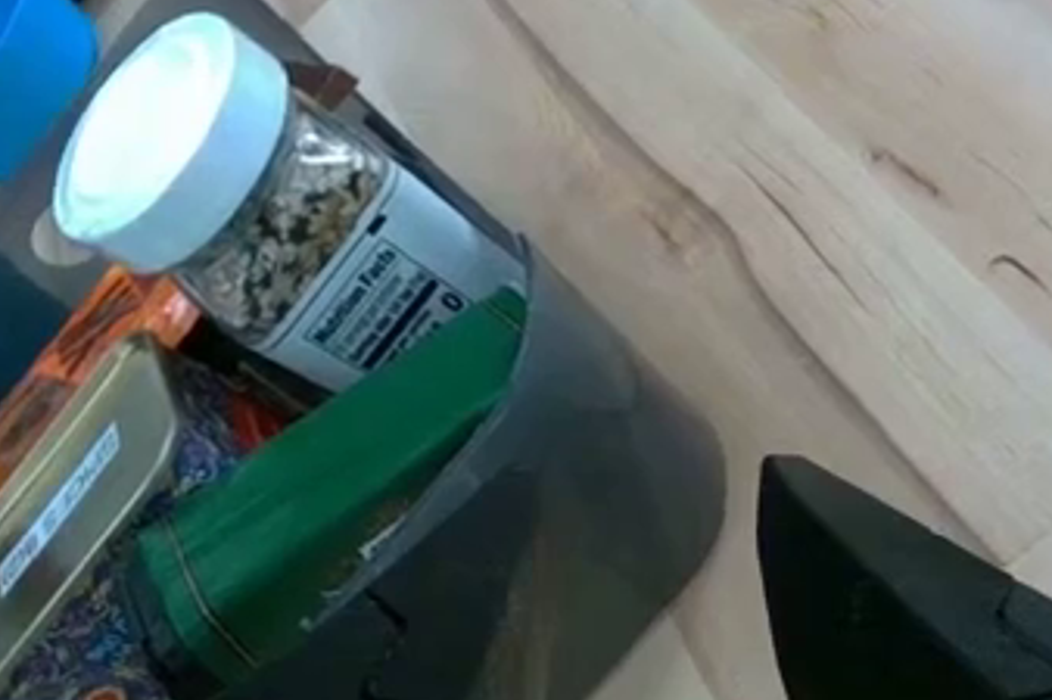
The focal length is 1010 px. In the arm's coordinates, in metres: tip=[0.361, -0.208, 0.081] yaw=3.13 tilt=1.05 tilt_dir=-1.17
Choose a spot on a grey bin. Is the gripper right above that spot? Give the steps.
Grey bin: pixel (583, 462)
Where the gripper would land: (929, 679)
Offset right in the image ~ -0.032 m
Offset up in the image ~ 0.028 m
Image right, in the arm's axes = (cos(yaw), sin(yaw)) = (cos(3.13), sin(3.13)) = (-1.000, 0.012)
Image up, in the arm's axes = (-sin(yaw), cos(yaw)) = (-0.012, -1.000)
Move = offset right * image right + offset up * image up = -0.032 * (-1.000, 0.012) + 0.028 * (-0.012, -1.000) = (0.032, -0.028) m
Goal = tip + move = (0.361, -0.208) + (0.032, -0.028) = (0.393, -0.236) m
Distance to move = sqrt(0.032**2 + (-0.028)**2) = 0.043 m
Lined up (within 0.02 m)? 0.043 >= 0.02, so no
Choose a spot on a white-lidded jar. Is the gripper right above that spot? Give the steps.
White-lidded jar: pixel (259, 182)
Where the gripper would land: (929, 679)
Offset right in the image ~ -0.066 m
Offset up in the image ~ 0.068 m
Image right, in the arm's axes = (cos(yaw), sin(yaw)) = (cos(3.13), sin(3.13)) = (-1.000, 0.012)
Image up, in the arm's axes = (-sin(yaw), cos(yaw)) = (-0.012, -1.000)
Move = offset right * image right + offset up * image up = -0.066 * (-1.000, 0.012) + 0.068 * (-0.012, -1.000) = (0.065, -0.069) m
Goal = tip + move = (0.361, -0.208) + (0.065, -0.069) = (0.426, -0.277) m
Distance to move = sqrt(0.065**2 + (-0.069)**2) = 0.095 m
Lined up (within 0.02 m)? 0.095 >= 0.02, so no
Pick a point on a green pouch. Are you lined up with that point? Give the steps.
Green pouch: pixel (319, 521)
Where the gripper would land: (929, 679)
Offset right in the image ~ -0.064 m
Offset up in the image ~ 0.016 m
Image right, in the arm's axes = (cos(yaw), sin(yaw)) = (cos(3.13), sin(3.13)) = (-1.000, 0.012)
Image up, in the arm's axes = (-sin(yaw), cos(yaw)) = (-0.012, -1.000)
Move = offset right * image right + offset up * image up = -0.064 * (-1.000, 0.012) + 0.016 * (-0.012, -1.000) = (0.064, -0.017) m
Goal = tip + move = (0.361, -0.208) + (0.064, -0.017) = (0.425, -0.225) m
Distance to move = sqrt(0.064**2 + (-0.017)**2) = 0.066 m
Lined up (within 0.02 m)? 0.066 >= 0.02, so no
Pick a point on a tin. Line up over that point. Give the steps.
Tin: pixel (54, 521)
Where the gripper would land: (929, 679)
Offset right in the image ~ -0.126 m
Offset up in the image ~ 0.028 m
Image right, in the arm's axes = (cos(yaw), sin(yaw)) = (cos(3.13), sin(3.13)) = (-1.000, 0.012)
Image up, in the arm's axes = (-sin(yaw), cos(yaw)) = (-0.012, -1.000)
Move = offset right * image right + offset up * image up = -0.126 * (-1.000, 0.012) + 0.028 * (-0.012, -1.000) = (0.126, -0.030) m
Goal = tip + move = (0.361, -0.208) + (0.126, -0.030) = (0.487, -0.238) m
Distance to move = sqrt(0.126**2 + (-0.030)**2) = 0.130 m
Lined up before the move (within 0.02 m)? 0.130 >= 0.02, so no
